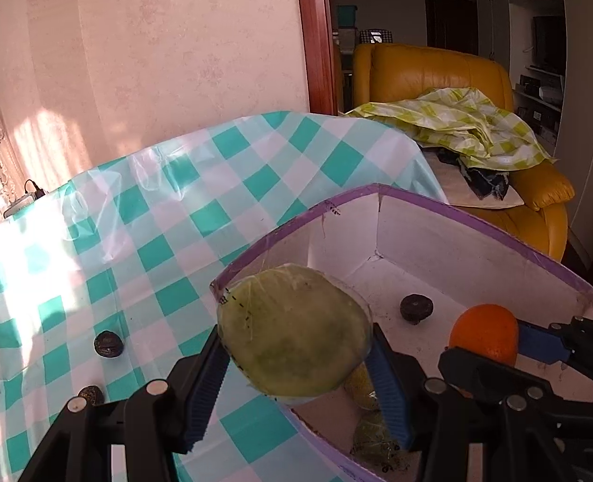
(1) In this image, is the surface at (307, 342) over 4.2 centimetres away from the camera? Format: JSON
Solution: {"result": true}
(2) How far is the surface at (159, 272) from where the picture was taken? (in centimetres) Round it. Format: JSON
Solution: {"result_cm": 43}
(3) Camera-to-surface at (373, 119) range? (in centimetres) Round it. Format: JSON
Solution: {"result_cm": 105}
